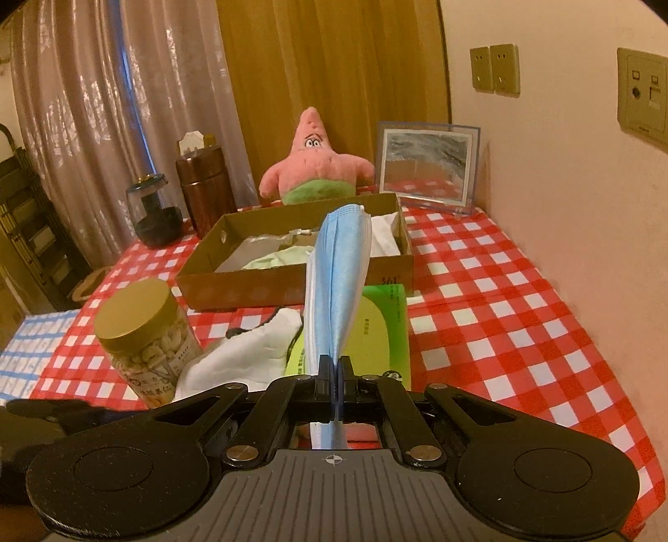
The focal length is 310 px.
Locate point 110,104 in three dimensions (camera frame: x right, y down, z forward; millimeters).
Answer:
(-1118, -925, 1054)

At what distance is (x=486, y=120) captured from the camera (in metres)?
0.44

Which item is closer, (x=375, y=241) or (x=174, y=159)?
(x=375, y=241)

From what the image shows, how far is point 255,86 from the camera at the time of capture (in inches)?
21.54

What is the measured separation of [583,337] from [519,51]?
379 millimetres

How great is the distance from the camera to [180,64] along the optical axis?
1.01m

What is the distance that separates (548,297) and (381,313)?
0.25m

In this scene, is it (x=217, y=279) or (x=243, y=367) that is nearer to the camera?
(x=243, y=367)

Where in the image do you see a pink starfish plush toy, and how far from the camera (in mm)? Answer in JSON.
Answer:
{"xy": [315, 166], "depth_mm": 530}

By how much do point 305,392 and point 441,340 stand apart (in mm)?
251

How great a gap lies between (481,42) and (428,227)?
0.35 meters

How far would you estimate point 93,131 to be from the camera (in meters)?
1.13

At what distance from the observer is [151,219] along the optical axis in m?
0.58

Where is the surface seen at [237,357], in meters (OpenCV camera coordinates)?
(-0.080, 0.057, 0.248)

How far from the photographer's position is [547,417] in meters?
0.21

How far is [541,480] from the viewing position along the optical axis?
0.04 m

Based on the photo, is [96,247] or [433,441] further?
[96,247]

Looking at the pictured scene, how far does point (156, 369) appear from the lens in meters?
0.23

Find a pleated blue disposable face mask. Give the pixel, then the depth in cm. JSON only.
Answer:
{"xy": [336, 284], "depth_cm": 14.0}
